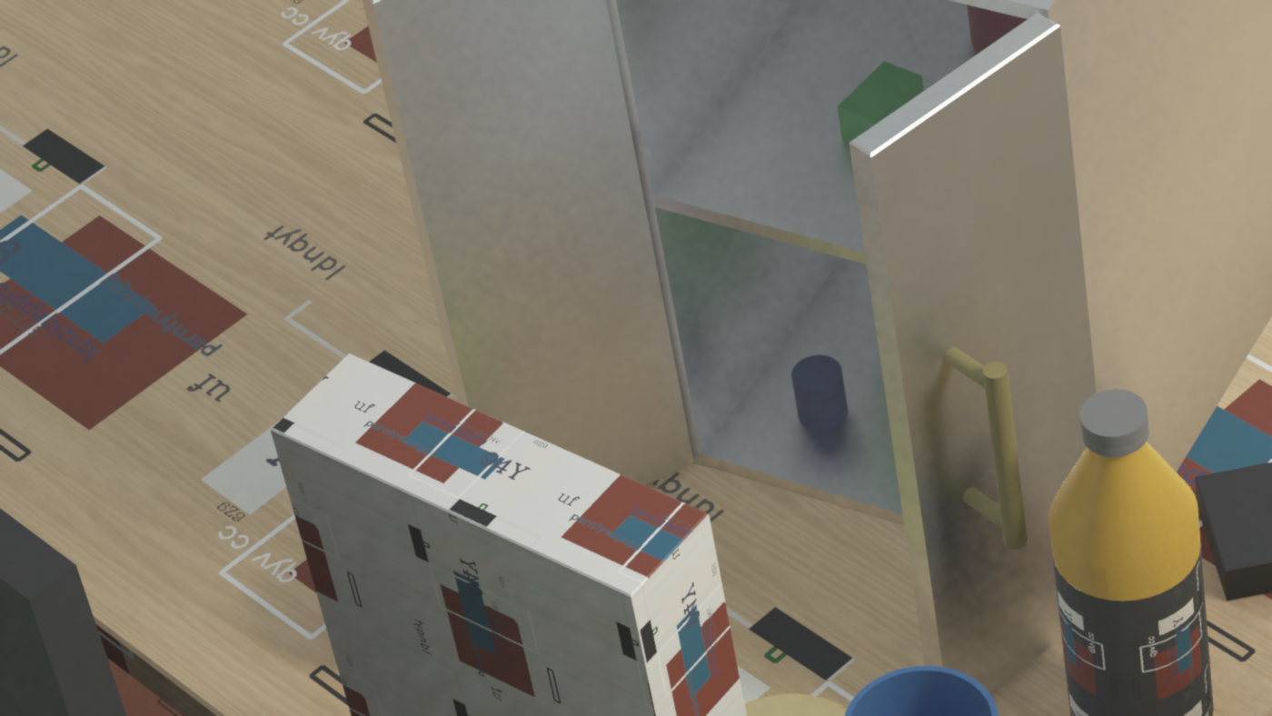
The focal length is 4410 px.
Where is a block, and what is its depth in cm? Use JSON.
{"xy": [877, 99], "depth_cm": 214.3}
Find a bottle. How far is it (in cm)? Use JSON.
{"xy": [1129, 572], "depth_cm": 198.5}
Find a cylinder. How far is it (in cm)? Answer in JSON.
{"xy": [819, 392], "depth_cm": 225.5}
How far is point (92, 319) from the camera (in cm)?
242.8
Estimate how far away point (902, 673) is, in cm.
201.9
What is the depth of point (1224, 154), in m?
2.172
